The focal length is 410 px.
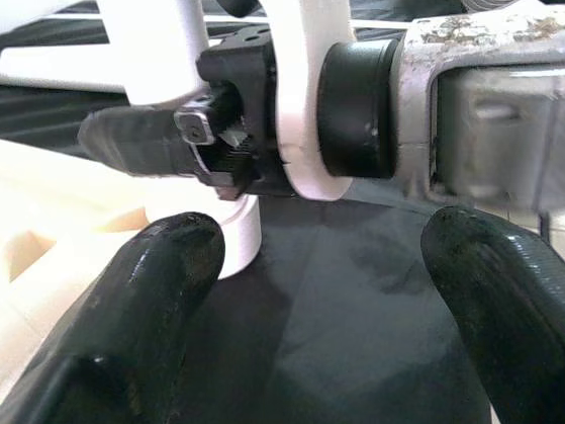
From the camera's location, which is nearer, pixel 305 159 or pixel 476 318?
pixel 476 318

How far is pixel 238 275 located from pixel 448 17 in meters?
0.155

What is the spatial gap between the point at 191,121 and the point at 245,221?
0.095 m

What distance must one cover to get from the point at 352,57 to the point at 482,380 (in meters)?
0.078

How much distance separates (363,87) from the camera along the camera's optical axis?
9.9 cm

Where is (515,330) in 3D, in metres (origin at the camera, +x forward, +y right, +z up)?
(0.063, 0.036, -0.018)

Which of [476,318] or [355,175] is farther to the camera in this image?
[355,175]

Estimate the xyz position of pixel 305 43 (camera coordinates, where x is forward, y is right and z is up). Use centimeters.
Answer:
(10.0, 0.6, 4.1)

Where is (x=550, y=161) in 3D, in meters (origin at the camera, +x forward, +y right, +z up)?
(0.087, 0.057, 0.011)

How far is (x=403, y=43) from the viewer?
9.9cm

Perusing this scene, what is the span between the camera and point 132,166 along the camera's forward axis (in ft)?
0.462

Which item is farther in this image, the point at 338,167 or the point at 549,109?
the point at 338,167

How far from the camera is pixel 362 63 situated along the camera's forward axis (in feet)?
0.332

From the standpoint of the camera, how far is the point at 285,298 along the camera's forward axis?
20.5cm

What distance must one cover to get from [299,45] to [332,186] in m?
0.041

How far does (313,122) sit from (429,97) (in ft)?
0.095

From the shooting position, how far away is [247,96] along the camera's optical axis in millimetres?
113

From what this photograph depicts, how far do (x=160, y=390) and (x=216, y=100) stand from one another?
76 mm

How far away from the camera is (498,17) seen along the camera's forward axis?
93 millimetres

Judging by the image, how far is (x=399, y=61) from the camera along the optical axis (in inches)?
3.79

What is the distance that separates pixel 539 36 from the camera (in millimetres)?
83
